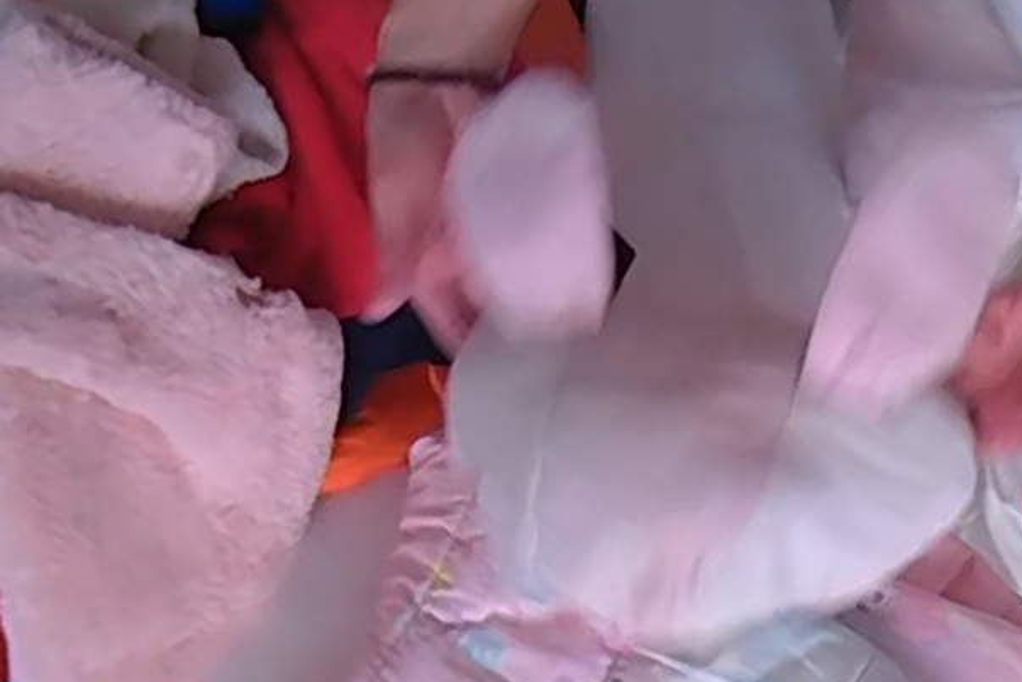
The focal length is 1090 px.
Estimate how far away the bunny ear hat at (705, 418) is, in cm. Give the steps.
Endpoints: (461, 137), (935, 540)
Actual size ≈ 24.9 cm
Apparent size = √((935 - 461)² + (540 - 137)²) = 622 px
Depth = focal length · actual size / apparent size = 1090 · 24.9 / 622 = 43.6 cm
